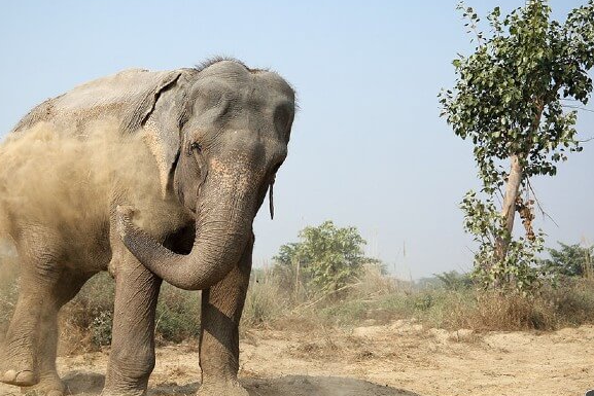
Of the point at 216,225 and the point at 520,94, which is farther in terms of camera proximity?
the point at 520,94

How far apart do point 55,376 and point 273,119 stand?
3.95 m

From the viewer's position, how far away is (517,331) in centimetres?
1373

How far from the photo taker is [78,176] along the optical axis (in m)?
7.85

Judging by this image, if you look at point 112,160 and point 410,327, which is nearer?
point 112,160

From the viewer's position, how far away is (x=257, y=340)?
1352 centimetres

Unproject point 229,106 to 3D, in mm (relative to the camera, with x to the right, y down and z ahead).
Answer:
(-585, -788, 6711)

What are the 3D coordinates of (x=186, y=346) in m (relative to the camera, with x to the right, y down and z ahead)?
(-1.73, 2.33, 12.23)

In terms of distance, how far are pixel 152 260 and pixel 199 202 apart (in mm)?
640

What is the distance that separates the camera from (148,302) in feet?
22.8

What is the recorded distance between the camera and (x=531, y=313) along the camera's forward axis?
13997 mm

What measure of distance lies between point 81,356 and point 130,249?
195 inches

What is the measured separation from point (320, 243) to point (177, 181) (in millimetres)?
16692

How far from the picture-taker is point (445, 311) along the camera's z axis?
15166 millimetres

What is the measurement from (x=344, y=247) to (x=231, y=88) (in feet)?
56.2

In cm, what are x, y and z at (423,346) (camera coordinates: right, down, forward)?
(211, 248, 1307)

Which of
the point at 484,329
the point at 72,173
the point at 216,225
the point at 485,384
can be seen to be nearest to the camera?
the point at 216,225

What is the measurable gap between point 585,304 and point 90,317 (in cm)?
899

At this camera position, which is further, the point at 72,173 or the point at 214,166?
the point at 72,173

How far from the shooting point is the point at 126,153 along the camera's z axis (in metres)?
7.43

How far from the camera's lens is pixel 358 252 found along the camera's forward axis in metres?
24.0

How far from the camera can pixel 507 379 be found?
1017 centimetres

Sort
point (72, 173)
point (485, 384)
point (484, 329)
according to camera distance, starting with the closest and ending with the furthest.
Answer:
point (72, 173)
point (485, 384)
point (484, 329)
